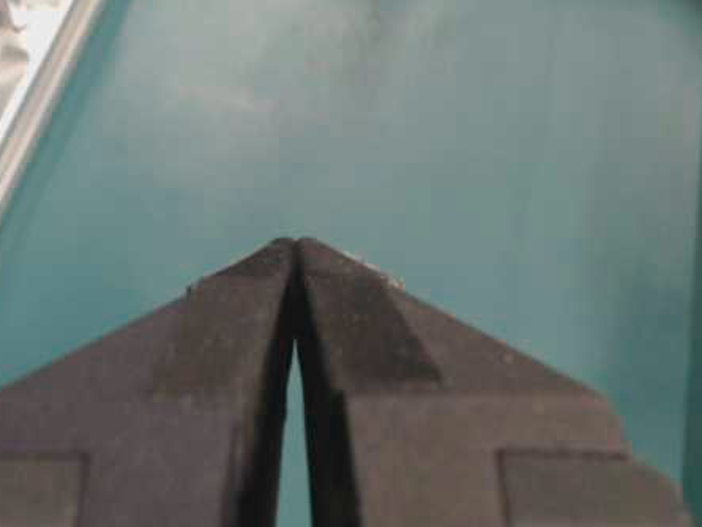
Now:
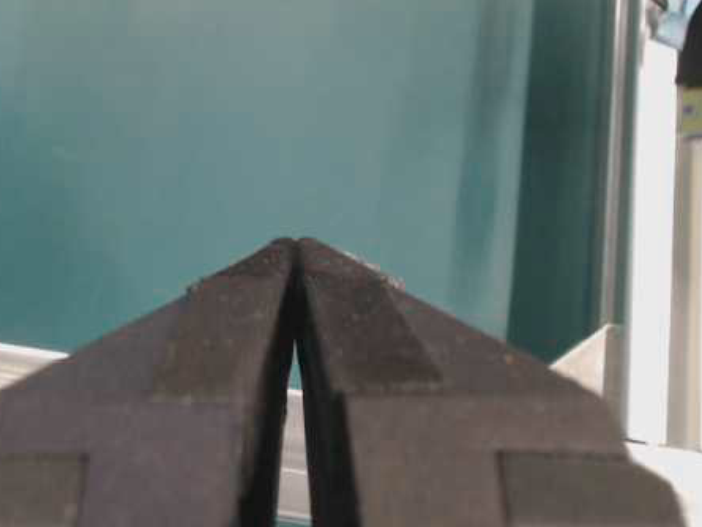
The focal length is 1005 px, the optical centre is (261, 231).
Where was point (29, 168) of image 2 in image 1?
hidden
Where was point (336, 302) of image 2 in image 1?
on the gripper
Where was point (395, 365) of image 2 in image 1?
on the gripper
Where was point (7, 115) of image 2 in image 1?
hidden
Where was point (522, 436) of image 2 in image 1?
on the gripper
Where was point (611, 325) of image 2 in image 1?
out of view
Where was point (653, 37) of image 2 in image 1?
out of view
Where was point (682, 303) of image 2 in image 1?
out of view
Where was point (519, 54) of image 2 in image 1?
[680, 364]
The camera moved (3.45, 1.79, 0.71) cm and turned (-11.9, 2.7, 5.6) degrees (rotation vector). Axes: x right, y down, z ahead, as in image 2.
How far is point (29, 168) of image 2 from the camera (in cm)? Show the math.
In image 1: hidden, so can't triangulate
Depth ≈ 28.0 cm
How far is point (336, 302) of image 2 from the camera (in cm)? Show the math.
In image 1: it moves with the camera, so can't triangulate
Depth ≈ 11.2 cm
